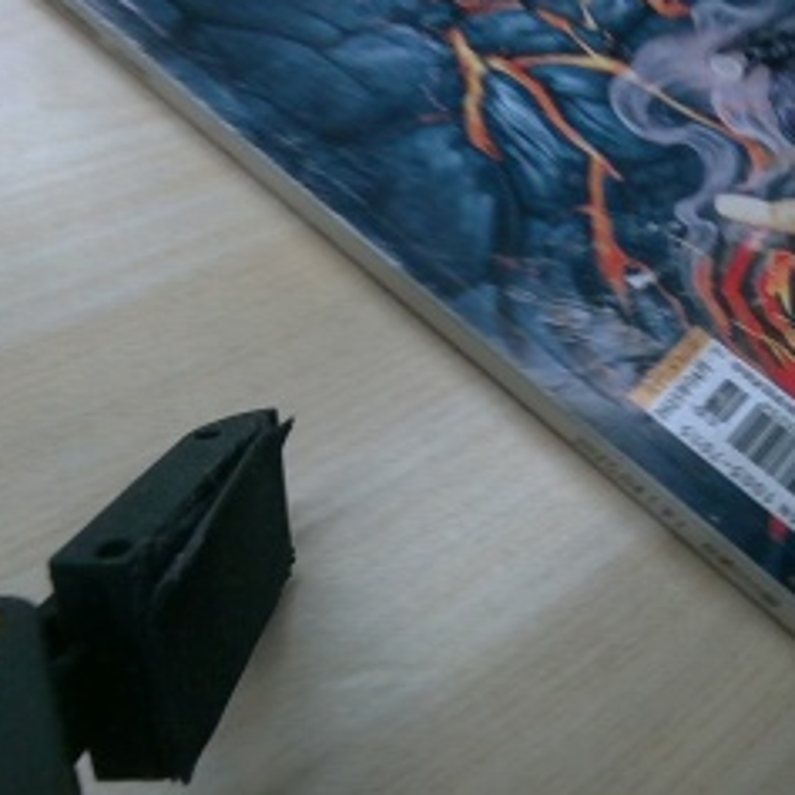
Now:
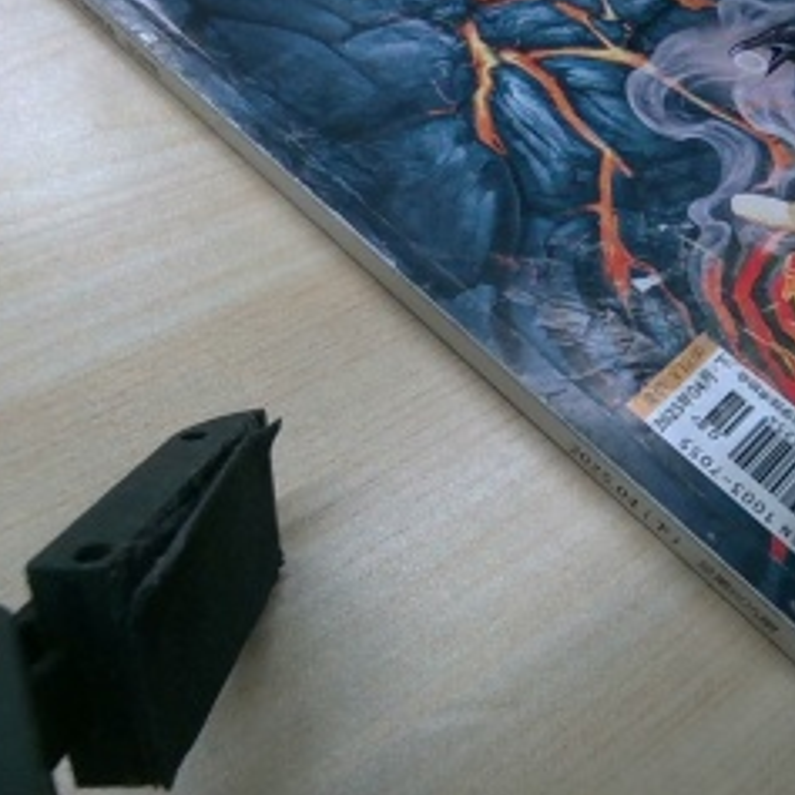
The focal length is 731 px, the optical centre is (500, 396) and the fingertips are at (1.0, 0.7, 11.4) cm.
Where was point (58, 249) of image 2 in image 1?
[0, 225]
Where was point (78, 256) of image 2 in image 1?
[20, 232]
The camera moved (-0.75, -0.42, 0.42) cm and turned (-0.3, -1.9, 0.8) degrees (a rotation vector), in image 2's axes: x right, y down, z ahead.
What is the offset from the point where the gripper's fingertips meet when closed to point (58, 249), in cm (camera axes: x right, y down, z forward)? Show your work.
Match in image 1: (0, 225)
Lens distortion: small
Corrected for the turn = (0, 225) rotated by (0.3, 1.9, -0.8) degrees = (32, 231)
Shift in x = 32 − 58 = -26 px
Pixels from centre = 32 − 500 = -468 px
Depth = (focal length × move right − pixels from centre × move ahead) / shift = (731 × (-0.75) − (-468) × 0.42) / (-26) = (-548.25 − (-196.56)) / (-26) = -351.69 / (-26) = 13.5 cm
Right of the camera = (x − centre x) × depth / focal length = (58 − 500) × 13.5 / 731 = -8.2 cm
Down from the camera = (y − centre y) × depth / focal length = (249 − 396) × 13.5 / 731 = -2.7 cm
Offset = (right, down, depth) − fingertips = (-8.2, -2.7, 13.5) − (1.0, 0.7, 11.4) = (-9.2, -3.4, 2.1) cm
Between the fingers? no
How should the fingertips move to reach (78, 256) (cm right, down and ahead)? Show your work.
Match in image 1: (20, 232)
Lens distortion: small, but the point shifts too little to triangulate reliably
Depth ≈ 12.5 cm
Right of the camera = (x − centre x) × depth / focal length = (78 − 500) × 12.5 / 731 = -7.2 cm
Down from the camera = (y − centre y) × depth / focal length = (256 − 396) × 12.5 / 731 = -2.4 cm
Offset = (right, down, depth) − fingertips = (-7.2, -2.4, 12.5) − (1.0, 0.7, 11.4) = (-8.2, -3.1, 1.1) cm
Between the fingers? no
